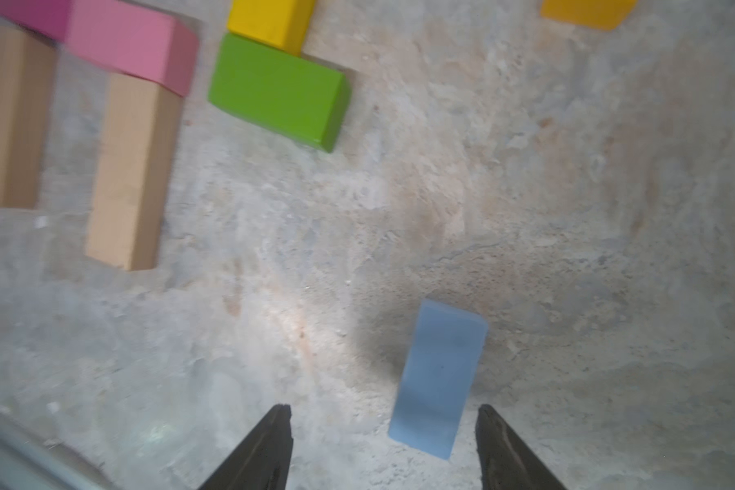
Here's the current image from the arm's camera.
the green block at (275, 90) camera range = 0.125 m
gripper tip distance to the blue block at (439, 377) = 0.032 m
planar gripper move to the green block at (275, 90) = 0.049 m to the left; 0.096 m up
